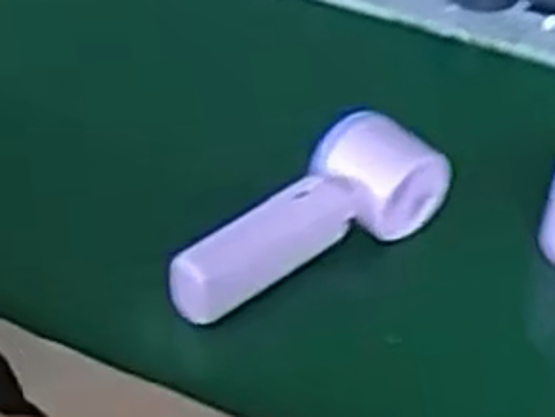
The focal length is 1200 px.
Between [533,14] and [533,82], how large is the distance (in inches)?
1.89

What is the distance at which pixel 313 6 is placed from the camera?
889mm

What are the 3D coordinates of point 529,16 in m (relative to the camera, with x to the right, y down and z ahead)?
(0.175, -0.134, 0.859)

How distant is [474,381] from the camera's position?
995 mm

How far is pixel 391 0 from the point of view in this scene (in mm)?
873

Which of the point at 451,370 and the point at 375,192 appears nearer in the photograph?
the point at 375,192

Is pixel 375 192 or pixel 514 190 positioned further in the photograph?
pixel 514 190

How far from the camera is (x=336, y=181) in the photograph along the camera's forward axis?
0.646m

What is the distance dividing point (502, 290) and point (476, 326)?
0.037 m

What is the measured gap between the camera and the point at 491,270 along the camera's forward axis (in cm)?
98.4

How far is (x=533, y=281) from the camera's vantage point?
3.215 feet

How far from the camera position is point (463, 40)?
2.813ft

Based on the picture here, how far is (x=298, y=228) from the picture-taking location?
0.659 m

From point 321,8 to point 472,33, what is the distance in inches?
4.34

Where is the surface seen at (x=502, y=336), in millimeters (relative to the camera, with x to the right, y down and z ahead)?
(185, 106, 1002)

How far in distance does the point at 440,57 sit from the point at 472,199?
0.423 feet

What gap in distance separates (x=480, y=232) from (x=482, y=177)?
54 mm

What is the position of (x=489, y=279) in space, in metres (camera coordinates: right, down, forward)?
(0.171, 0.058, 0.989)

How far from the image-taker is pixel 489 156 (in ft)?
3.014

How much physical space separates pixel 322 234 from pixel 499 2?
285 mm
